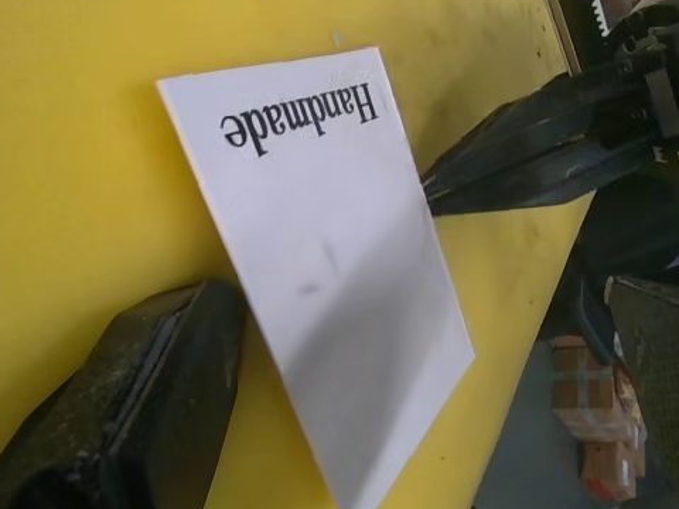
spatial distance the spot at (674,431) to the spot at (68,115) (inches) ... 3.9
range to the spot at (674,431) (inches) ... 3.0
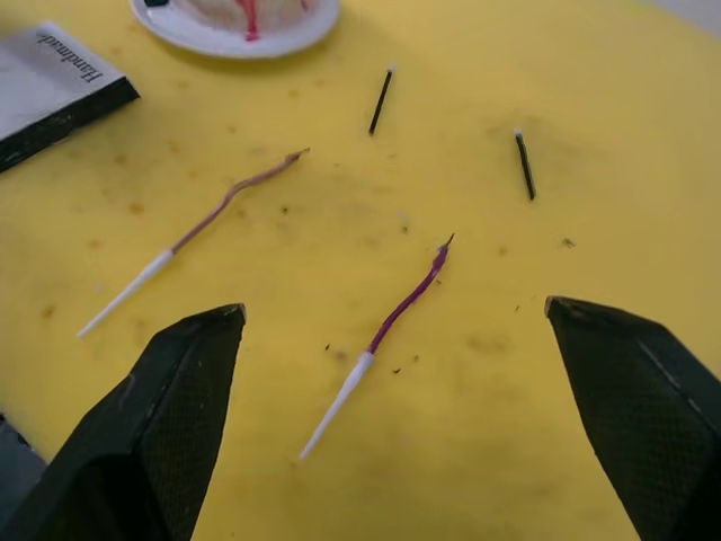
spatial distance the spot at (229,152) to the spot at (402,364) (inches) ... 5.3
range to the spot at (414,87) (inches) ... 10.6
